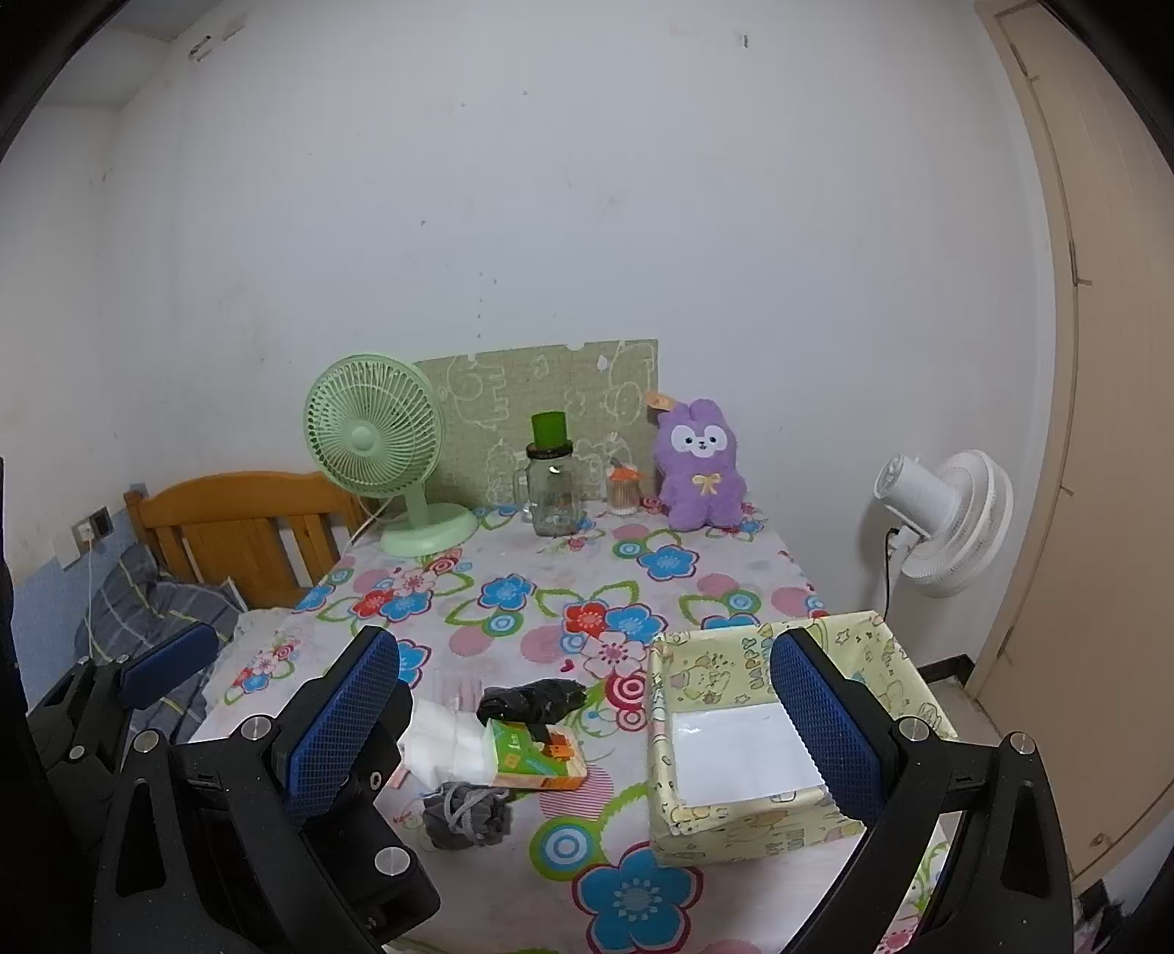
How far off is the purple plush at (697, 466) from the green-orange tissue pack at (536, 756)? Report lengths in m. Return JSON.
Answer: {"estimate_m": 0.497}
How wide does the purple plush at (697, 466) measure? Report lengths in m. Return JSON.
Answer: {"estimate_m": 0.123}
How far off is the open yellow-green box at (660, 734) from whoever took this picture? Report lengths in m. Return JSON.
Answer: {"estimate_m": 0.241}
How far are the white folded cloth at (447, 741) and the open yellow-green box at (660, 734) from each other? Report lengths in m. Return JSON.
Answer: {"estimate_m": 0.172}
